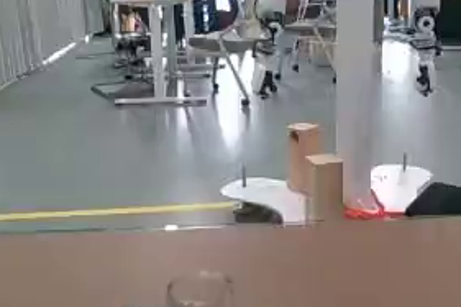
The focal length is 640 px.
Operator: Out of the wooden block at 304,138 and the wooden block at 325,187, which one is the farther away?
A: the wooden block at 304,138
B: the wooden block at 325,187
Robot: A: the wooden block at 304,138
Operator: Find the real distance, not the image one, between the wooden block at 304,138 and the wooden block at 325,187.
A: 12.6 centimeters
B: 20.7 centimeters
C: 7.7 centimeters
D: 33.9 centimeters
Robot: D: 33.9 centimeters
